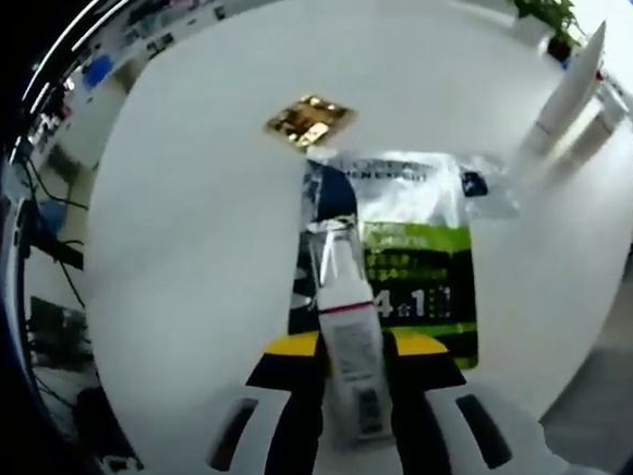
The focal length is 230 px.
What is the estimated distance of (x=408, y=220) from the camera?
0.142 metres

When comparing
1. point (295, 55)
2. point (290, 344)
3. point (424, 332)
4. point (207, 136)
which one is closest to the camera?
point (290, 344)

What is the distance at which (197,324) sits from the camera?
5.52 inches

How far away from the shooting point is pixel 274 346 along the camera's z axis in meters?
0.095

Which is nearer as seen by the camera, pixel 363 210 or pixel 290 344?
pixel 290 344

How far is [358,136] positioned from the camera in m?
0.178

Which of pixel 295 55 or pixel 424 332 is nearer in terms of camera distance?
pixel 424 332

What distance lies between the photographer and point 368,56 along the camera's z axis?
0.234 m

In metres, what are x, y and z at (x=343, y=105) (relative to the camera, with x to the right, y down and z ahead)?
(0.023, -0.127, 0.196)

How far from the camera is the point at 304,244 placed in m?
0.149

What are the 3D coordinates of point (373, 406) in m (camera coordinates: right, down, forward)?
(0.024, 0.080, 0.086)

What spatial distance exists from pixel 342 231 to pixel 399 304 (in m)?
0.056

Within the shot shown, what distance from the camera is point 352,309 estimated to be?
10.2 centimetres

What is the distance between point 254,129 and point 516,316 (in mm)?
270

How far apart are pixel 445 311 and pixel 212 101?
321 mm

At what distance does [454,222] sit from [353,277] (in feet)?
0.281

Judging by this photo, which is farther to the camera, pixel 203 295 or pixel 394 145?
pixel 394 145

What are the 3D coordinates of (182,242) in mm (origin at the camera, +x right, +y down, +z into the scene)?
(-109, 4, 165)

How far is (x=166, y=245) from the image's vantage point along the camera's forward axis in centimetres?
16.7

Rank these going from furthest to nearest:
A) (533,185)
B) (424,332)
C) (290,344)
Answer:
1. (533,185)
2. (424,332)
3. (290,344)

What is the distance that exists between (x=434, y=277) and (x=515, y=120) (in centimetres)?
23.4

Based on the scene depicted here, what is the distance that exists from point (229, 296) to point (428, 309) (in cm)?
12.7

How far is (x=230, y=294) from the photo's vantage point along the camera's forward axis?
14.5 centimetres
